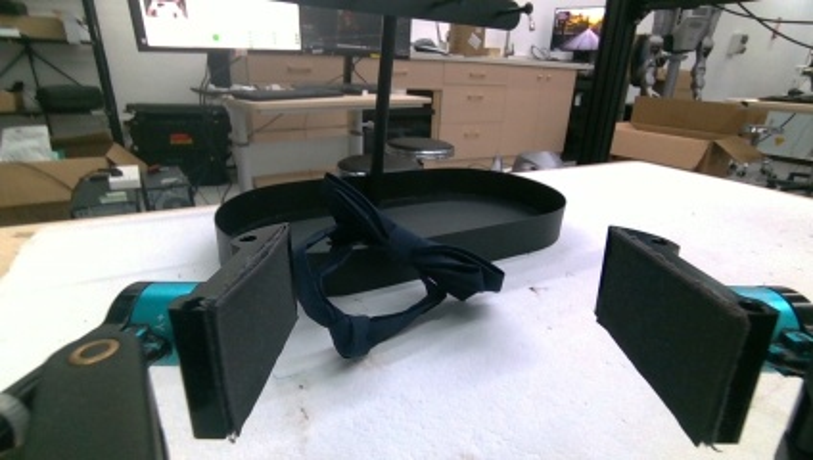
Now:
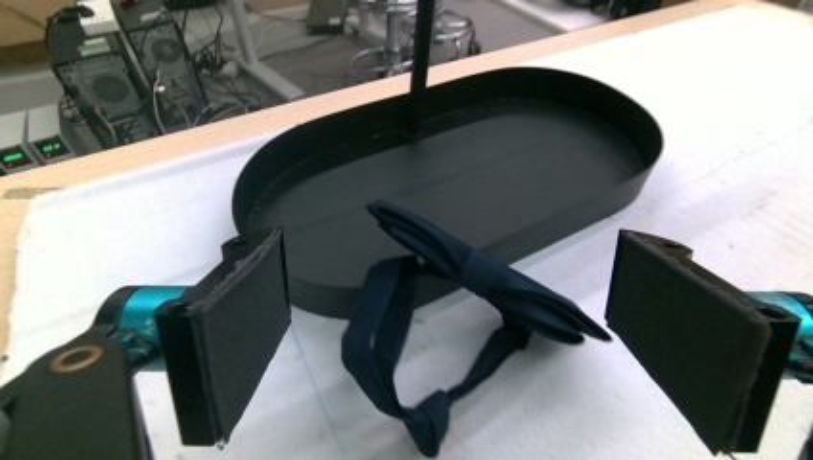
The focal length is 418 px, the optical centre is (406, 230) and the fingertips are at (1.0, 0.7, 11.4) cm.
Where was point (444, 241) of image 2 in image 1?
[378, 212]
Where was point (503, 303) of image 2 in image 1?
[420, 260]
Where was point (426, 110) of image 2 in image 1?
[386, 193]
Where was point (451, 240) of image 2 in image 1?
[383, 216]
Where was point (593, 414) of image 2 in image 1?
[501, 355]
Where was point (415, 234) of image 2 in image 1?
[354, 199]
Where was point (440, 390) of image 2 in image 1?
[366, 315]
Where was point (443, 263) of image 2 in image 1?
[375, 227]
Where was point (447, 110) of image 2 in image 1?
[403, 195]
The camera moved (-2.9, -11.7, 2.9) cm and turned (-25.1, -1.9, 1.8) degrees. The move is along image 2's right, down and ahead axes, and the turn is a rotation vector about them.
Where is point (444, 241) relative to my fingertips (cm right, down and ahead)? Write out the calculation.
In image 1: (378, 212)
Lens distortion: small
Without the rotation = (378, 212) rotated by (25.1, 1.9, -1.8) degrees = (386, 13)
Disparity in y = 13 - 241 = -228 px
Pixels from centre = 13 - 230 = -217 px
Depth = (focal length × move down - pixels from centre × move ahead) / disparity = (418 × (-11.7) - (-217) × 2.9) / (-228) = (-4890.6 - (-629.3)) / (-228) = -4261.3 / (-228) = 18.7 cm
Right of the camera = (x - centre x) × depth / focal length = (444 - 406) × 18.7 / 418 = 1.7 cm
Down from the camera = (y - centre y) × depth / focal length = (241 - 230) × 18.7 / 418 = 0.5 cm
Offset = (right, down, depth) - fingertips = (1.7, 0.5, 18.7) - (1.0, 0.7, 11.4) = (0.7, -0.2, 7.3) cm
Between the fingers? no
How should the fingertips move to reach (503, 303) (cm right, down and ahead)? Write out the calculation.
In image 1: (420, 260)
Lens distortion: small
Without the rotation = (420, 260) rotated by (25.1, 1.9, -1.8) degrees = (434, 69)
Disparity in y = 69 - 303 = -234 px
Pixels from centre = 69 - 230 = -161 px
Depth = (focal length × move down - pixels from centre × move ahead) / disparity = (418 × (-11.7) - (-161) × 2.9) / (-234) = (-4890.6 - (-466.9)) / (-234) = -4423.7 / (-234) = 18.9 cm
Right of the camera = (x - centre x) × depth / focal length = (503 - 406) × 18.9 / 418 = 4.4 cm
Down from the camera = (y - centre y) × depth / focal length = (303 - 230) × 18.9 / 418 = 3.3 cm
Offset = (right, down, depth) - fingertips = (4.4, 3.3, 18.9) - (1.0, 0.7, 11.4) = (3.4, 2.6, 7.5) cm
Between the fingers? no
